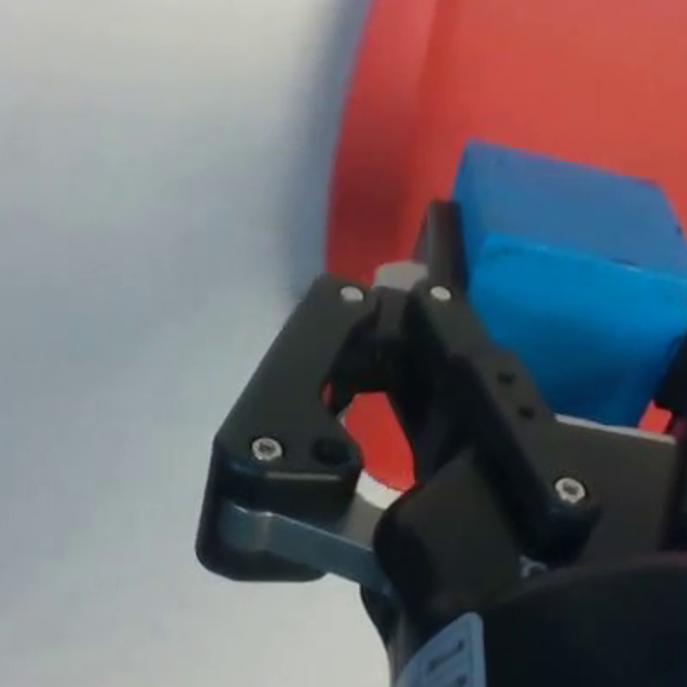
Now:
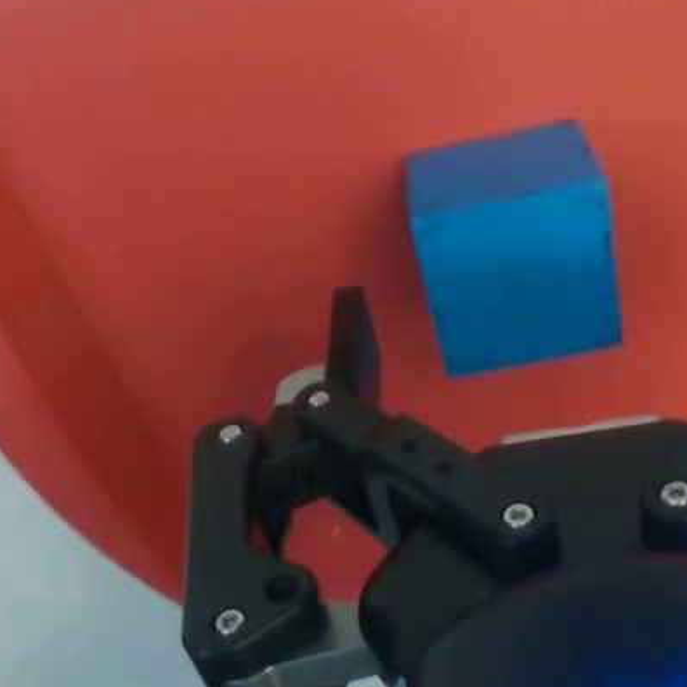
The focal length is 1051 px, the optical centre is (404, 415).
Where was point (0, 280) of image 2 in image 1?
[419, 114]
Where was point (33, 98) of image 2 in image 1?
out of view
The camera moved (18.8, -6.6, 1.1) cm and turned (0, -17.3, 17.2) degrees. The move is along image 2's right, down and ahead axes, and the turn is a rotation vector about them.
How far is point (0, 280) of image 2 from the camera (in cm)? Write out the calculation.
In image 1: (419, 114)
Lens distortion: small
Corrected for the turn = (419, 114) rotated by (0, 17.3, -17.2) degrees = (647, 63)
Parallax in x = 647 − 0 = 647 px
Pixels from centre = 647 − 404 = 243 px
Depth = (focal length × move right − pixels from centre × move ahead) / parallax = (1051 × 18.8 − 243 × 1.1) / 647 = (19758.8 − 267.3) / 647 = 19491.5 / 647 = 30.1 cm
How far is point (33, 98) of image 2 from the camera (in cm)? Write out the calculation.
In image 1: out of view, so can't triangulate
Depth by eye ≈ 29.4 cm
